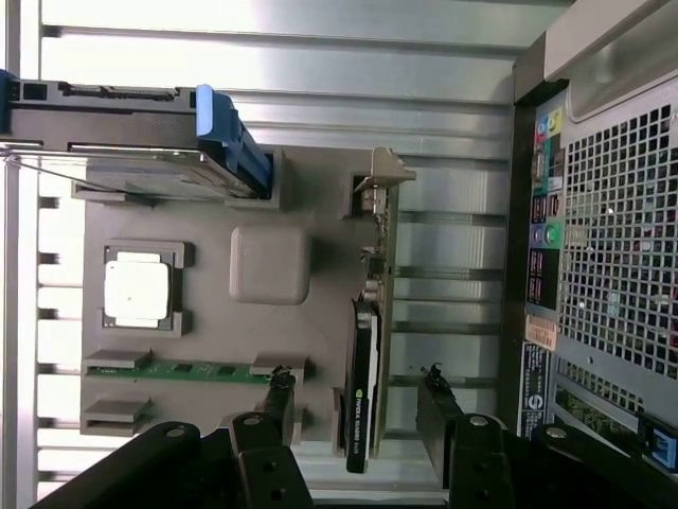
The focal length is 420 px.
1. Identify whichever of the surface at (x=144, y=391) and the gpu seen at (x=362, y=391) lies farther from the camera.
That's the surface at (x=144, y=391).
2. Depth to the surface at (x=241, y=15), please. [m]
I'd estimate 0.293 m.
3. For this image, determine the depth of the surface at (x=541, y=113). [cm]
It's about 27.0 cm away.
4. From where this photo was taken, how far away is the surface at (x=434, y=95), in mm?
It's about 296 mm away.
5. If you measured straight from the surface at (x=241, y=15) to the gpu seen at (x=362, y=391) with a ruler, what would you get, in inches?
The distance is about 10.5 in.
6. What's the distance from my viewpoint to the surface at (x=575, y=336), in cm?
22.6 cm or so.
